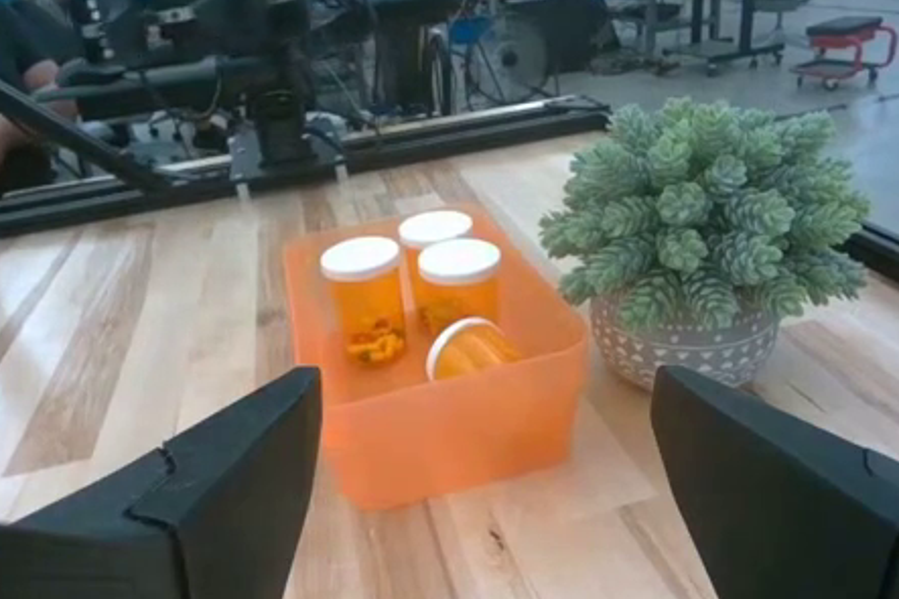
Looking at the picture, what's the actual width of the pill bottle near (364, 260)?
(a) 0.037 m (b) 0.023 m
(a) 0.037 m
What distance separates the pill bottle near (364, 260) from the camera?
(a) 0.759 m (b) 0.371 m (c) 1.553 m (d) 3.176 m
(b) 0.371 m
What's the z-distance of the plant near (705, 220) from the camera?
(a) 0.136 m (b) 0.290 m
(b) 0.290 m
